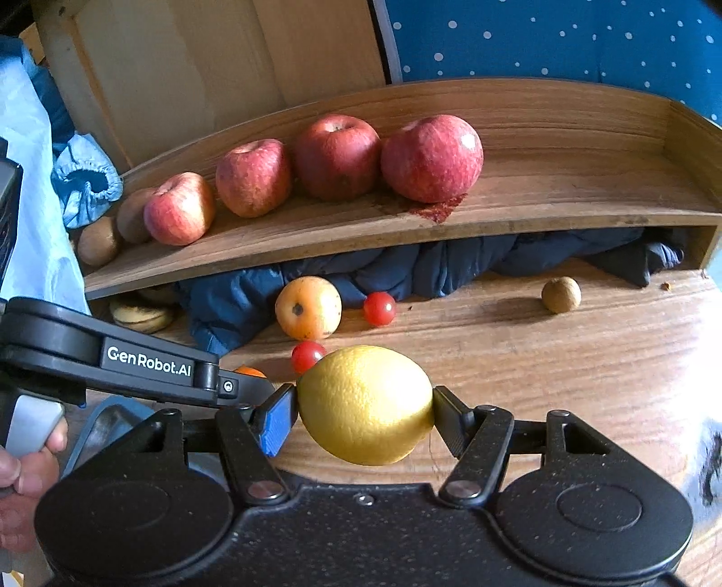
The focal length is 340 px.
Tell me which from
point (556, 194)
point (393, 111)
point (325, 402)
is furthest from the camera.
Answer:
point (393, 111)

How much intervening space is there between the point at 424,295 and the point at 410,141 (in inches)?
4.41

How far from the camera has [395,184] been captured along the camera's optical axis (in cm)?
20.6

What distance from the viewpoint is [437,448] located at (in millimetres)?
177

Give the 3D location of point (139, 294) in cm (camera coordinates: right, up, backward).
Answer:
(-24.1, 1.8, -30.3)

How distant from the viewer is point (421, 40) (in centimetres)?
19.7

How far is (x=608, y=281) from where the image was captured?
8.66 inches

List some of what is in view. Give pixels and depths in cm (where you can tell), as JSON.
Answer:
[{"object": "light blue cloth", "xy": [85, 180]}, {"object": "yellow lemon", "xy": [365, 404], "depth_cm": 11.3}]

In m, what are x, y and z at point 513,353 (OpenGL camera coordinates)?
(0.097, -0.028, -0.205)

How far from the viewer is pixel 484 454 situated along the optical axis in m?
0.069

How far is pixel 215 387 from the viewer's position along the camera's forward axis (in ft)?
0.374

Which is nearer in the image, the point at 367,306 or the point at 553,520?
the point at 553,520

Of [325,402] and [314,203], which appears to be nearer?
[325,402]

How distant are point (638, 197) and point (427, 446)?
23.8 cm

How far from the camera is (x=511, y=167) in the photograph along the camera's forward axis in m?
0.230

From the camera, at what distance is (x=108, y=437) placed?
21.5 centimetres

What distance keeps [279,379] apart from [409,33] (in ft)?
0.928

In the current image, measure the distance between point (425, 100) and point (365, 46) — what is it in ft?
0.218
